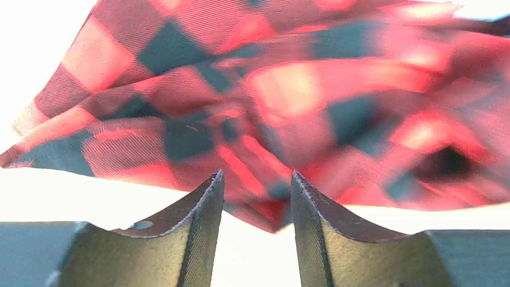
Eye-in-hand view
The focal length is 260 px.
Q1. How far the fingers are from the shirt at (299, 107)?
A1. Close to 63mm.

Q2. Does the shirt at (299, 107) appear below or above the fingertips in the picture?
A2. In the picture, the shirt at (299, 107) is above the fingertips.

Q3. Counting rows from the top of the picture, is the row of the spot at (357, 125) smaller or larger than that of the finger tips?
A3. The row number is smaller for the spot at (357, 125).

